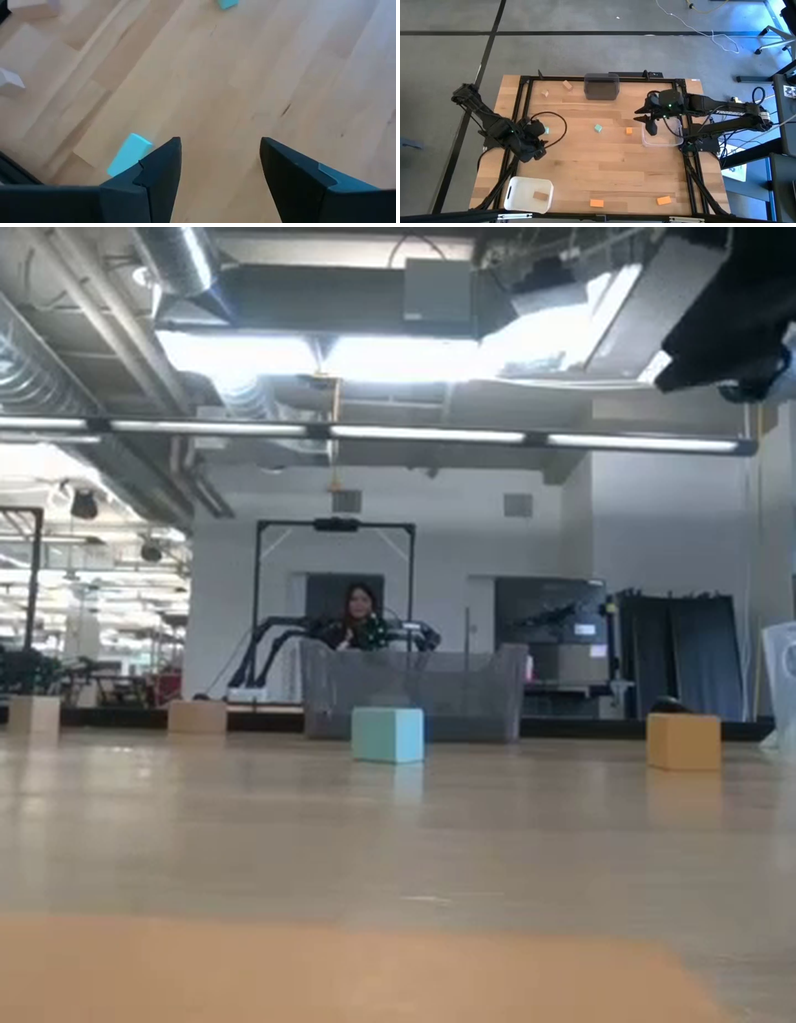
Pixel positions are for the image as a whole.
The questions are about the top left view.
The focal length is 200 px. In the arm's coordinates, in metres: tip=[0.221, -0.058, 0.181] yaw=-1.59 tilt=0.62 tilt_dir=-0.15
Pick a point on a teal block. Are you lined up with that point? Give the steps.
Teal block: pixel (128, 154)
Where the gripper would land if lowered vertically: (195, 160)
Gap right in the image: about -0.091 m
Gap up in the image: about 0.007 m
Image right, in the arm's axes = (cos(yaw), sin(yaw)) = (cos(-1.59), sin(-1.59)) = (-0.019, -1.000)
Image up, in the arm's axes = (-sin(yaw), cos(yaw)) = (1.000, -0.019)
Move = gap right * image right + gap up * image up = -0.091 * (-0.019, -1.000) + 0.007 * (1.000, -0.019) = (0.009, 0.091) m
New position = tip + move = (0.221, -0.058) + (0.009, 0.091) = (0.230, 0.033) m
Length of the move = sqrt(0.009^2 + 0.091^2) = 0.091 m
Lined up (within 0.02 m)? 0.091 >= 0.02, so no
